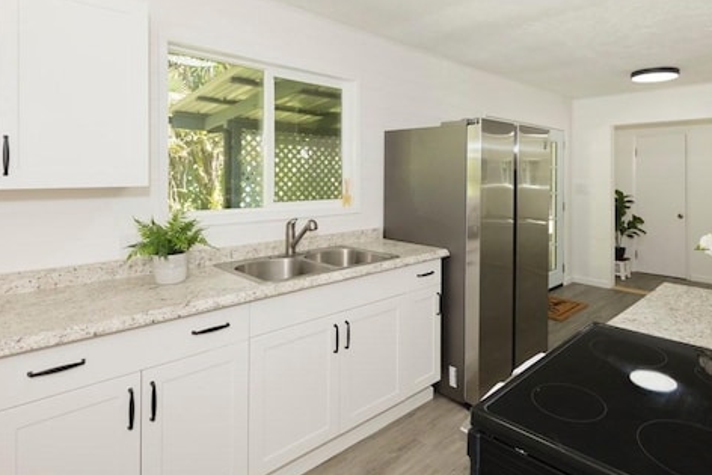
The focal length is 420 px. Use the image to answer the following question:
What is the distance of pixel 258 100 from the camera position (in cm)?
266

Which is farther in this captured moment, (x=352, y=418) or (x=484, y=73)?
(x=484, y=73)

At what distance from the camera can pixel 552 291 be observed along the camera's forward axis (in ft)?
16.1

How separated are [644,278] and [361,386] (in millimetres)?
5068

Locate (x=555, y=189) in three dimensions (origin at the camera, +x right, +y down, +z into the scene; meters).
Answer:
(2.48, -0.60, 4.91)

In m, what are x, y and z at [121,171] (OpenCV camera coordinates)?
(-0.98, -0.29, 1.89)

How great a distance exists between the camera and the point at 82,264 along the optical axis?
204 centimetres

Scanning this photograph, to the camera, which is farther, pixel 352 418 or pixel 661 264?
pixel 661 264

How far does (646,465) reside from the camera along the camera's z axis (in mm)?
681

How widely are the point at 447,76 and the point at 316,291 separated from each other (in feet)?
8.07

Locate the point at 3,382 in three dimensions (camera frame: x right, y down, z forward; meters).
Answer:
(-1.03, 0.42, 1.40)

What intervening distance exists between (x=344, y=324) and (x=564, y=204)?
13.4ft

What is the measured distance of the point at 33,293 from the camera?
75.3 inches

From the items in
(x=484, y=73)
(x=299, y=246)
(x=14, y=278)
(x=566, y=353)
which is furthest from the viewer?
(x=484, y=73)

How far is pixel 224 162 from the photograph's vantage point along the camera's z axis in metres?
2.56

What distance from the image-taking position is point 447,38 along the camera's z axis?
2.99m

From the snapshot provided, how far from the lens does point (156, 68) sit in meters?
2.17

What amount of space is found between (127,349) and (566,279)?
5057mm

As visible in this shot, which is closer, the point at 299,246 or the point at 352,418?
the point at 352,418

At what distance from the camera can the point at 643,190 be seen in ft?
18.4

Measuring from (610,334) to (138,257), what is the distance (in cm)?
205

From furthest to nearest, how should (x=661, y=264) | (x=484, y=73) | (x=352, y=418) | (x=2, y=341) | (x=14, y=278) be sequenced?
(x=661, y=264), (x=484, y=73), (x=352, y=418), (x=14, y=278), (x=2, y=341)

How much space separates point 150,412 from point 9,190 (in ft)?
3.55
